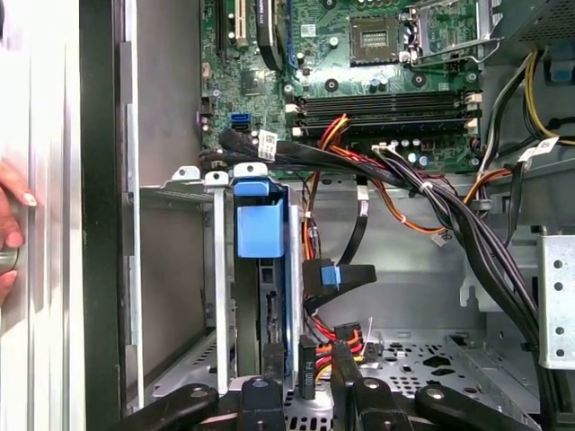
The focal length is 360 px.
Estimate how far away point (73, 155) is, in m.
0.364
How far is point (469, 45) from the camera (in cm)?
28.1
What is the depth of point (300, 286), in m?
0.192
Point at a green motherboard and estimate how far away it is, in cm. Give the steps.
Location: (342, 49)
Endpoints: (202, 86), (480, 86)
Size in pixels = 480 - 202 = 278 px
Actual size: about 24.3 cm
Depth = focal length * actual size / size in pixels = 360 * 24.3 / 278 = 31.5 cm
